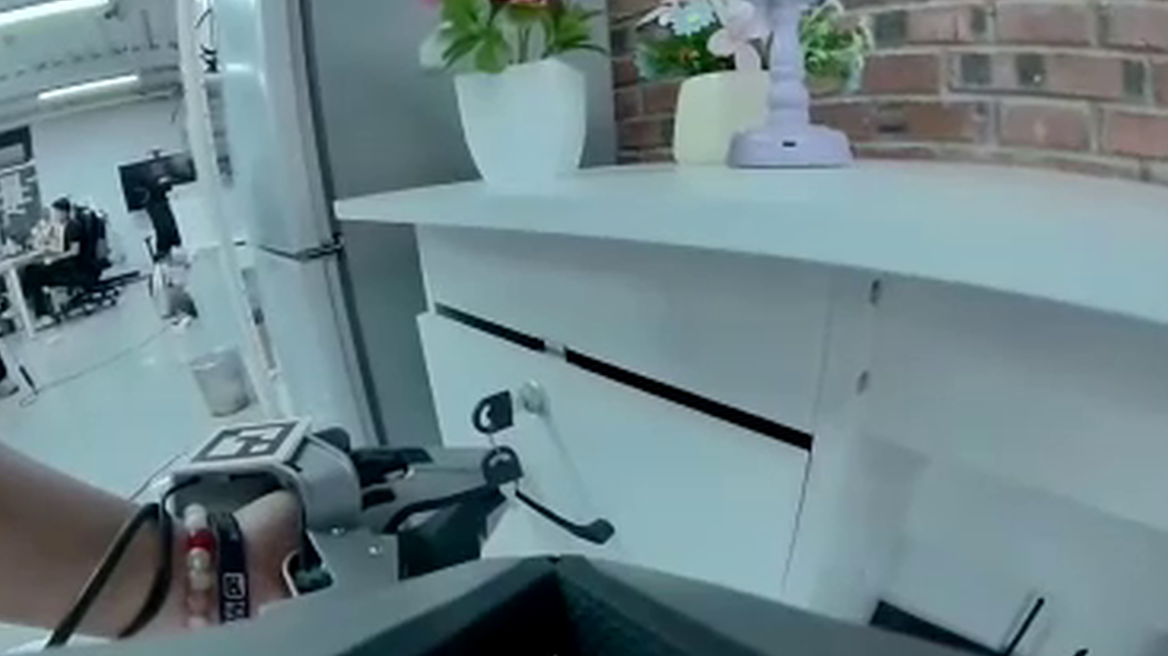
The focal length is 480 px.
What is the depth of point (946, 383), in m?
0.126
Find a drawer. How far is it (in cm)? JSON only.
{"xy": [698, 495], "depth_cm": 20.9}
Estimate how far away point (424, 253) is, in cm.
37.3
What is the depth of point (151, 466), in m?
1.367
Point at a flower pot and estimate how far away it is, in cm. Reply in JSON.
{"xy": [523, 116], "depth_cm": 26.8}
